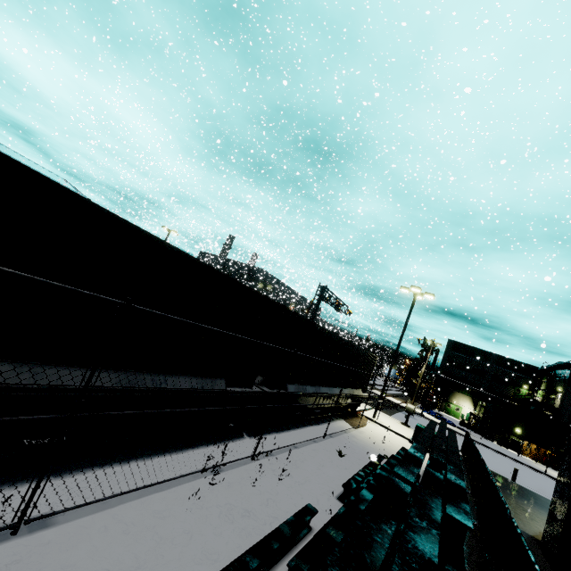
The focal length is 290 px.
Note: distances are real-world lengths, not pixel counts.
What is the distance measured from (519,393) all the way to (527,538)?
6462cm

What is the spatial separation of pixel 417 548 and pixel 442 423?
1214cm

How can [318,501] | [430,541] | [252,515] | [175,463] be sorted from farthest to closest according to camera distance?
[318,501] → [175,463] → [252,515] → [430,541]

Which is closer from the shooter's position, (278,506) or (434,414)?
(278,506)

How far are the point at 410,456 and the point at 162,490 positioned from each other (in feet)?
14.8

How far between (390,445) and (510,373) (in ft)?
186

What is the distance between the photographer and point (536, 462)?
35875 mm

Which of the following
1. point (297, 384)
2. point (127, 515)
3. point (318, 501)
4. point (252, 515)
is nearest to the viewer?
point (127, 515)

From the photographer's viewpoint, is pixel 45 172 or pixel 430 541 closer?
pixel 430 541

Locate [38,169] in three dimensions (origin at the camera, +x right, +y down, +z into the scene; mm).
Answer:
(-26462, -12394, 30625)

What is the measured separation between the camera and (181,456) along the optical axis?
6.34m

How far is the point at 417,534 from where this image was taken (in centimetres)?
241

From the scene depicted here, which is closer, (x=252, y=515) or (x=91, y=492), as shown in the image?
(x=91, y=492)

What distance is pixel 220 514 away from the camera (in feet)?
17.4

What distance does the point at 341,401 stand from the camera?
15414mm

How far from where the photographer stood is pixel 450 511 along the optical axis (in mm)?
3188

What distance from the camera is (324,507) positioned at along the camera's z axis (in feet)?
22.9

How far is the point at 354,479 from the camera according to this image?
8273mm

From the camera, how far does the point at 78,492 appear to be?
14.3ft

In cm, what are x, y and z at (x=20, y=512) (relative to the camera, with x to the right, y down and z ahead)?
(-346, 296, 372)

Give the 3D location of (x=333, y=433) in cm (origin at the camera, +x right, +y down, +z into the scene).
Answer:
(213, 660, 1277)

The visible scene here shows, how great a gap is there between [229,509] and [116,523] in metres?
2.08

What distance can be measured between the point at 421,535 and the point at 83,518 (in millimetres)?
4582
